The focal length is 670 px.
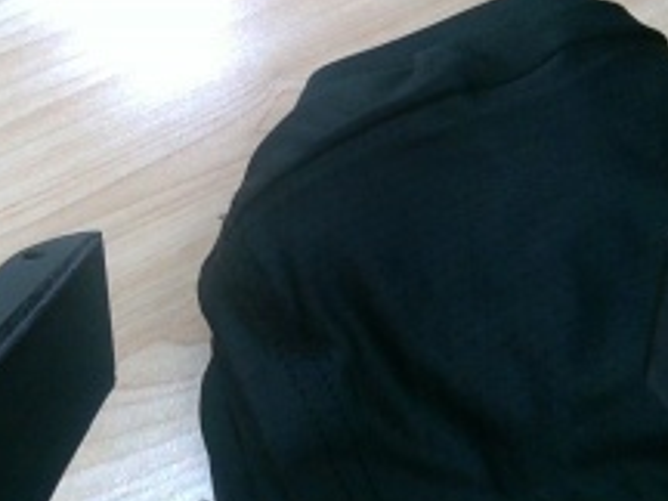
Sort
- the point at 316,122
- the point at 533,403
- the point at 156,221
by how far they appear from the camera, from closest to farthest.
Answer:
1. the point at 533,403
2. the point at 316,122
3. the point at 156,221

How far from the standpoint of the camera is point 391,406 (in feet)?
0.470

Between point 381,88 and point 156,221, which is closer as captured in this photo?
point 381,88

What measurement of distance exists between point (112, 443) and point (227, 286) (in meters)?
0.051

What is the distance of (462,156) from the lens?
0.154 meters

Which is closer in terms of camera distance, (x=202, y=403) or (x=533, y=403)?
(x=533, y=403)

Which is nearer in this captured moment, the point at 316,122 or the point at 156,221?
the point at 316,122

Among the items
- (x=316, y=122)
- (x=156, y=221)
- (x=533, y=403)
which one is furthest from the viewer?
(x=156, y=221)

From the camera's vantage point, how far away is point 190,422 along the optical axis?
6.60 inches

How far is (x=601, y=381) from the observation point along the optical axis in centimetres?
13.9

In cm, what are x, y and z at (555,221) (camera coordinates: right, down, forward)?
(4.9, -0.7, 14.9)

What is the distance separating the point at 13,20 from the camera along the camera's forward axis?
253 millimetres

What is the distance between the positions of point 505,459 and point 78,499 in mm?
99

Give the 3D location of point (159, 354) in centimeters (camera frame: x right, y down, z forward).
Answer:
(-4.6, 2.7, 17.8)

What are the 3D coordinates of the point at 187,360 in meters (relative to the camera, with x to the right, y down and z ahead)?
(-0.038, 0.029, 0.176)

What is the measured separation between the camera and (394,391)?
14.4 cm

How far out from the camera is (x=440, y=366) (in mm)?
143

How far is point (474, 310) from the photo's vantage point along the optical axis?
14.5cm

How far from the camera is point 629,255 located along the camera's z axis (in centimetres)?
14.7

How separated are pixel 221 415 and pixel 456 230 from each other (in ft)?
0.222

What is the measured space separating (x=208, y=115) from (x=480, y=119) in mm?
100

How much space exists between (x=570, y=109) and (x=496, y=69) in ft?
0.067

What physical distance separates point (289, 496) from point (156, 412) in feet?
0.164
